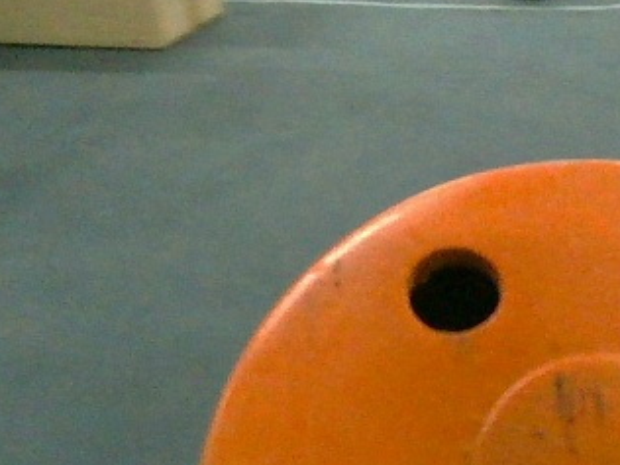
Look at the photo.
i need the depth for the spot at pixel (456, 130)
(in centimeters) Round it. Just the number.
89
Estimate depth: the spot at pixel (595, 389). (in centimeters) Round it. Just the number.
7
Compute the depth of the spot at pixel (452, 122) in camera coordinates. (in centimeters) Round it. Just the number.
91
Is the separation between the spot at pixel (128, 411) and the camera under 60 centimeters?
Yes.
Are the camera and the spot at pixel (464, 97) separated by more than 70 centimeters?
Yes.
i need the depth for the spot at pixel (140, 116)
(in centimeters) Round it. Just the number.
97
